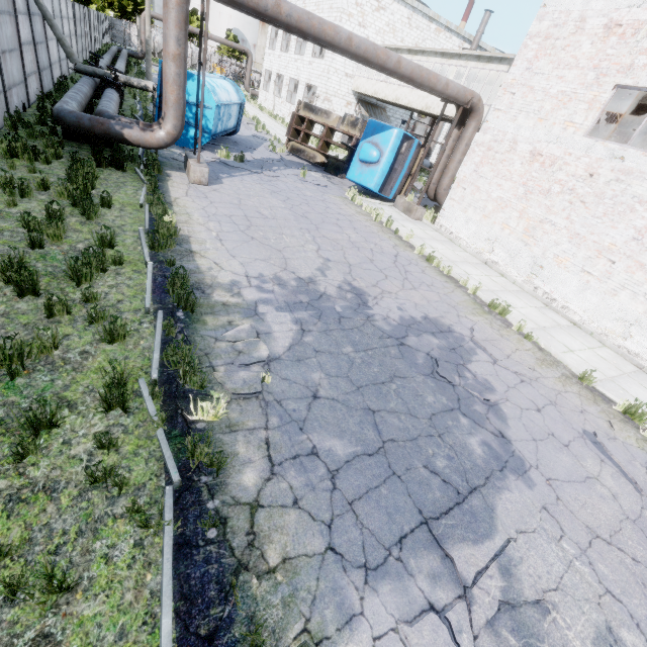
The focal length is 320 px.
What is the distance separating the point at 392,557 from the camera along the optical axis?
340cm

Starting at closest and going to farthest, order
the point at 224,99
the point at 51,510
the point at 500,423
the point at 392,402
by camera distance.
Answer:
the point at 51,510, the point at 392,402, the point at 500,423, the point at 224,99

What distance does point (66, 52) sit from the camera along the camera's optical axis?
13742 millimetres

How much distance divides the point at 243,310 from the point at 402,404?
3.30m

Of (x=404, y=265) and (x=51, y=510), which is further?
(x=404, y=265)

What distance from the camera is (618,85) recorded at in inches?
376

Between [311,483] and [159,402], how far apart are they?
213 centimetres

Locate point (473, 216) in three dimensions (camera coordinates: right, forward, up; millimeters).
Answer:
(6355, 13695, 4515)

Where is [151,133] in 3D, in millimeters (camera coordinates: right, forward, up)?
(-5203, 9766, 5722)

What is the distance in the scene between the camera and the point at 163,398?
4.12 meters

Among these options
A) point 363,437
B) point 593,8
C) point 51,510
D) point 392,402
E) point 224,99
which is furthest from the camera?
point 224,99

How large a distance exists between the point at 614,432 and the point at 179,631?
780 cm

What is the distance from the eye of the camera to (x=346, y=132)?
701 inches

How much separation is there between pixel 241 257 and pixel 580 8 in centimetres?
1329

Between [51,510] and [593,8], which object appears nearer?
[51,510]

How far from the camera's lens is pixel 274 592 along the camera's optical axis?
285 cm

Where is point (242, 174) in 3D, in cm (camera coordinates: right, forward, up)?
(-340, 1352, 623)

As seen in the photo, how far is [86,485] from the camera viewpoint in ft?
10.3

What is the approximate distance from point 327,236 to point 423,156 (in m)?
8.36

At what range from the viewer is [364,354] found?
19.9 ft

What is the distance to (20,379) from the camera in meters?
3.79

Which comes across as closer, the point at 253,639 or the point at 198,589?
the point at 253,639

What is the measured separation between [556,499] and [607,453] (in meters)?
2.07
